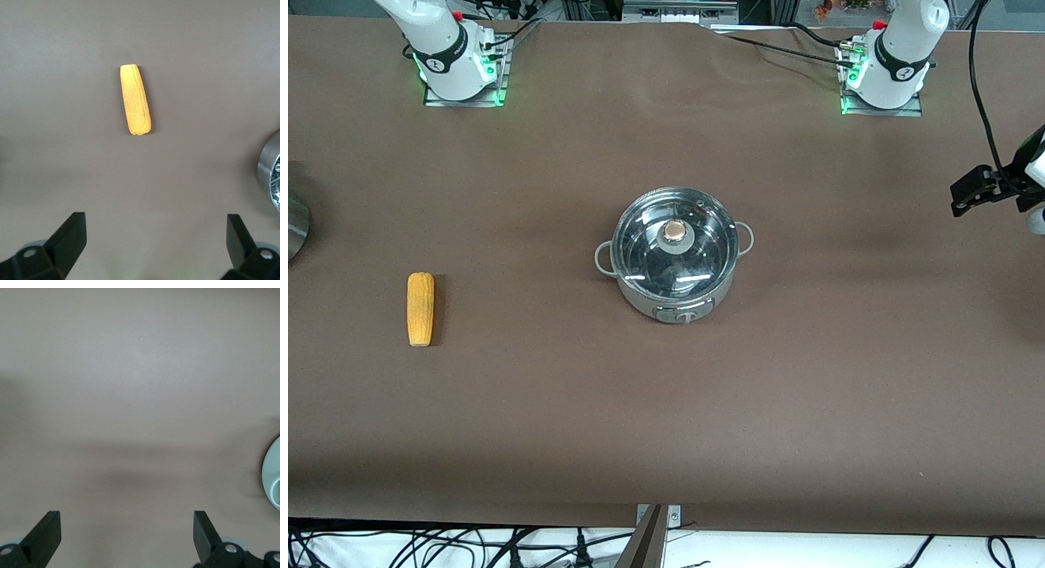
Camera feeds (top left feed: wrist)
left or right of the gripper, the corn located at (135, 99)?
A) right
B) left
B)
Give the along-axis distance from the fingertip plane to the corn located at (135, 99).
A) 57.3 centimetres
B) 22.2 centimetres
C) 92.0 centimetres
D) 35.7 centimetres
D)
